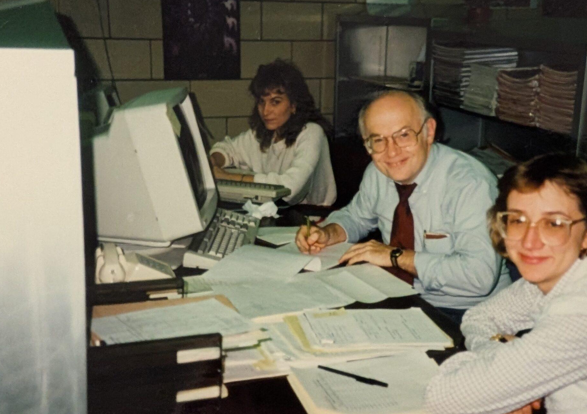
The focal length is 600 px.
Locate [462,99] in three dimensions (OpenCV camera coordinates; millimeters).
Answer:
(876, -558, 3032)

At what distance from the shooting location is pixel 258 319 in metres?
1.30

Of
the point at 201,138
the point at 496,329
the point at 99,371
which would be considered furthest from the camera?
the point at 201,138

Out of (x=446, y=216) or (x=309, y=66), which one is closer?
(x=446, y=216)

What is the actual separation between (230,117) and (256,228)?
1.62m

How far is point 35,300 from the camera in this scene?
2.39 feet

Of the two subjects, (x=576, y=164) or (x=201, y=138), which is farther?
(x=201, y=138)

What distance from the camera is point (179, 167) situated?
175 centimetres

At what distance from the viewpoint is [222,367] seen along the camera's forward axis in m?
1.03

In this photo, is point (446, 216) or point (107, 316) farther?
point (446, 216)

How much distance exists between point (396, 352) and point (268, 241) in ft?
2.76

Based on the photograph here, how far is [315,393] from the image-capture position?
1035mm

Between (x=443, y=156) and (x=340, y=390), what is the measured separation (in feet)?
3.60

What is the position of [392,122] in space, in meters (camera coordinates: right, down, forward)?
(0.31, -0.26, 1.84)

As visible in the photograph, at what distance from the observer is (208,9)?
11.0ft

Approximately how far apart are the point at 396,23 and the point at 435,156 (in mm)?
1741

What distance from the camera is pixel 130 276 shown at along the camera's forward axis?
4.82 feet

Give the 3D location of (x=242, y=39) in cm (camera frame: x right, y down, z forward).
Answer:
(-29, -97, 345)

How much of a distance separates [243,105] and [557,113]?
6.02ft

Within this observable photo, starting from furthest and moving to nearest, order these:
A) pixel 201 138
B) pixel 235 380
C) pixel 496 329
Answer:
pixel 201 138
pixel 496 329
pixel 235 380

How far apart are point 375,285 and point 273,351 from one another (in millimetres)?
464

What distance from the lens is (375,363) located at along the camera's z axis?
115cm

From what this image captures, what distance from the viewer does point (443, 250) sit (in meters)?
1.88
